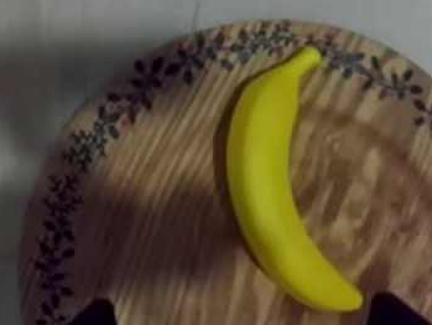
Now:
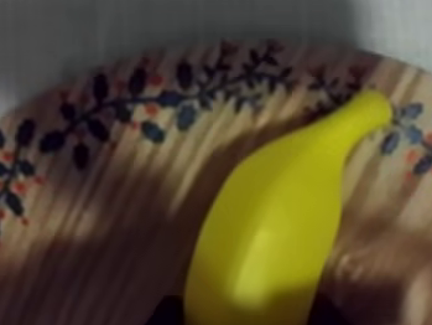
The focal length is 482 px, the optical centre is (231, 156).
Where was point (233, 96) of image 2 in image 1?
[268, 47]
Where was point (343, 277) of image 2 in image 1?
[328, 148]
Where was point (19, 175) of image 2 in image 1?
[151, 87]
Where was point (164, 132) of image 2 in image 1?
[233, 64]
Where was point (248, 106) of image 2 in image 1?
[275, 52]
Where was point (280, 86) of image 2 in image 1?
[291, 42]
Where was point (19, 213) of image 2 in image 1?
[149, 110]
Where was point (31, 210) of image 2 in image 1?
[156, 108]
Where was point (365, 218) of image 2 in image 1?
[338, 114]
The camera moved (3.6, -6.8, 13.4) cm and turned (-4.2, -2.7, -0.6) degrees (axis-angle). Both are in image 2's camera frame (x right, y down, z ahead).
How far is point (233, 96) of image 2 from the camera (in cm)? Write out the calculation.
Same point in image 1: (268, 47)
Lens distortion: small
Without the rotation = (268, 47) rotated by (4.2, 2.7, 0.6) degrees = (293, 9)
Parallax in y = 9 - 96 = -87 px
Pixels from centre = 9 - 156 = -147 px
Depth = (focal length * move down - pixels from centre * move ahead) / parallax = (482 * (-6.8) - (-147) * 13.4) / (-87) = (-3277.6 - (-1969.8)) / (-87) = -1307.8 / (-87) = 15.0 cm
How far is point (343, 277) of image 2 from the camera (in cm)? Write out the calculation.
Same point in image 1: (328, 148)
Lens distortion: too large to triangulate
Depth by eye ~ 16.2 cm
